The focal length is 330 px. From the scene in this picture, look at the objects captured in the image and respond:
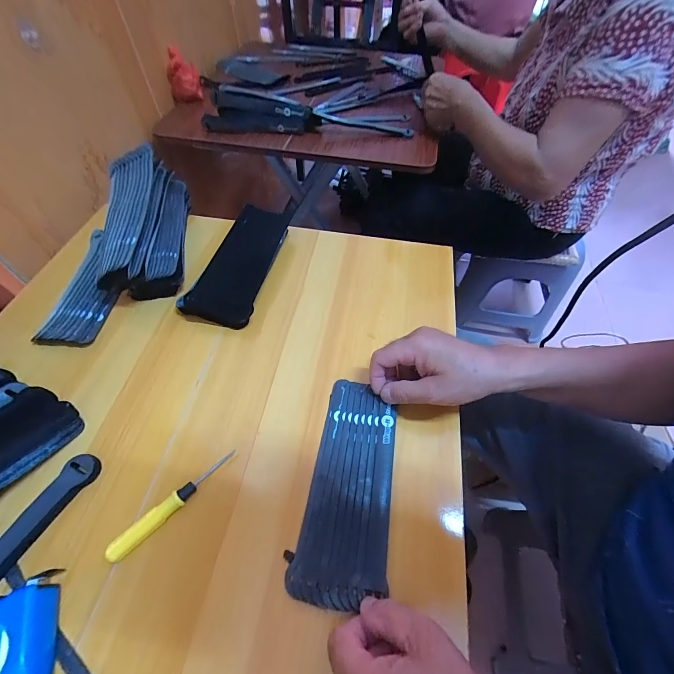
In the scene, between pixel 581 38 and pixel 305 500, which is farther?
pixel 581 38

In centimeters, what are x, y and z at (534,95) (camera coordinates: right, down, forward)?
(33.6, -41.0, 55.3)

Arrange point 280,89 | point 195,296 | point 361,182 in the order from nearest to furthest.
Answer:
1. point 195,296
2. point 280,89
3. point 361,182

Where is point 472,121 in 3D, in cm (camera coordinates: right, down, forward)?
(26.8, -42.4, 64.2)

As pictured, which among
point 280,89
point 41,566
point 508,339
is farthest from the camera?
point 508,339

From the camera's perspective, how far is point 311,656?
0.246 meters

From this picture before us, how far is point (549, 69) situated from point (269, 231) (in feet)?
1.747

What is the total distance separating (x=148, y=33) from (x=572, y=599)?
1141 mm

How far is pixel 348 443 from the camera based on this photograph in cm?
33.9

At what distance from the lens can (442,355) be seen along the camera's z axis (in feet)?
1.025

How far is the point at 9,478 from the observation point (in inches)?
11.71

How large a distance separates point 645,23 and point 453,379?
0.508 metres

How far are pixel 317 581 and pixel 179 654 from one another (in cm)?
11.2

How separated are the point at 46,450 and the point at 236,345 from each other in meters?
0.211

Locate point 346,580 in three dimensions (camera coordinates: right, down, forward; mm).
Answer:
(8, 205, 275)

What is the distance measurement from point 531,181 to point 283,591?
0.619 metres

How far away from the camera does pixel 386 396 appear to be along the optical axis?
1.158ft

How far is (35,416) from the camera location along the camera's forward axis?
320mm

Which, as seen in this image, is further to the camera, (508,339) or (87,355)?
(508,339)

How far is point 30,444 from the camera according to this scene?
31.0cm

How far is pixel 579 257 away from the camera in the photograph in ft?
2.512

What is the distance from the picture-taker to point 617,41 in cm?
41.7

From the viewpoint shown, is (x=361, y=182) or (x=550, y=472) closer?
(x=550, y=472)
